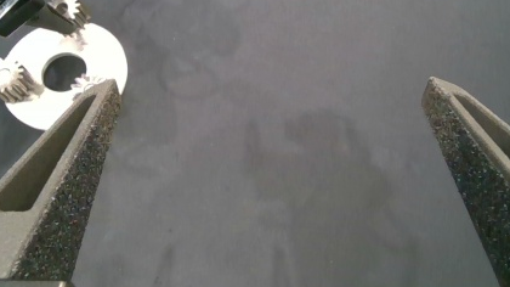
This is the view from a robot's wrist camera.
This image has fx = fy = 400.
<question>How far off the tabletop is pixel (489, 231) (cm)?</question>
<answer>31.6 cm</answer>
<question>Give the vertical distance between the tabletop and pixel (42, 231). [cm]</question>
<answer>32.7 cm</answer>
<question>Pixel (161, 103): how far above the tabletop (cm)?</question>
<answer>0.0 cm</answer>
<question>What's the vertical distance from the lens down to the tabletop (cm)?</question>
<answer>40.7 cm</answer>
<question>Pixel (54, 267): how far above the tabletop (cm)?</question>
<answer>32.0 cm</answer>
